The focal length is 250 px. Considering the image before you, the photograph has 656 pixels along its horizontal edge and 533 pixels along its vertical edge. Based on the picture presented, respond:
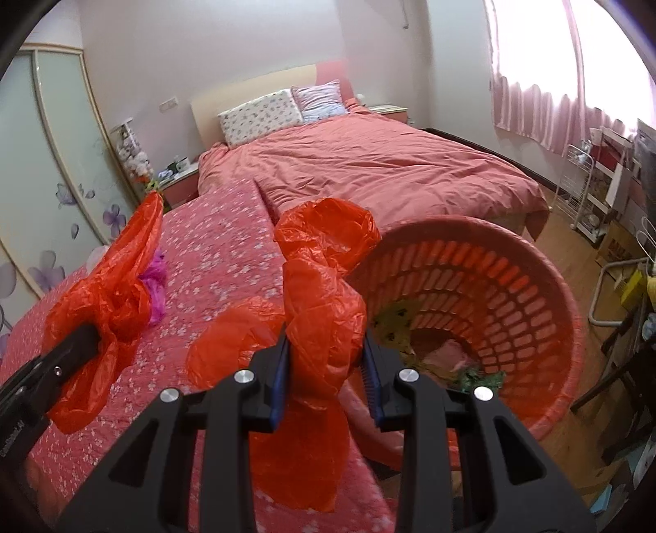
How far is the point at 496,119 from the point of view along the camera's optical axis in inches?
65.74

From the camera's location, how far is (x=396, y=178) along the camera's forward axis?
0.883m

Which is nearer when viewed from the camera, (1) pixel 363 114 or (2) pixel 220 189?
(2) pixel 220 189

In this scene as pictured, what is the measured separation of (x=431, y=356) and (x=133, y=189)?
2653 mm

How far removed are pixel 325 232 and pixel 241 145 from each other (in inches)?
79.88

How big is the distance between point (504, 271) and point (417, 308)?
0.505 feet

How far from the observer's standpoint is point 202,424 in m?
0.060

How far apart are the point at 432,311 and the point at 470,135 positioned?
2707 millimetres

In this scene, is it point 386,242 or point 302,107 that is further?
point 302,107

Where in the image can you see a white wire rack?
(582, 184)

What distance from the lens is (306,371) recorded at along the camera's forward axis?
0.295 feet

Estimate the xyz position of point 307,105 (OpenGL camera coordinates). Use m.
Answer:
(-0.169, 1.431, -1.873)

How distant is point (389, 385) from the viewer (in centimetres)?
7.5

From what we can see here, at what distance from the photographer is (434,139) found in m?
1.207

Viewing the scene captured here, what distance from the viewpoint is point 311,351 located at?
0.298ft

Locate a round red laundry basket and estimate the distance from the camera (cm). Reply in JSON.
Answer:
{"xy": [533, 311], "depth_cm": 22.5}

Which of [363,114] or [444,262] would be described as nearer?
[444,262]

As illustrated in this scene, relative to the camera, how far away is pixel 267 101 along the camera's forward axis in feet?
5.764

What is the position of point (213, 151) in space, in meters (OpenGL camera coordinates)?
(-0.912, 0.947, -1.737)
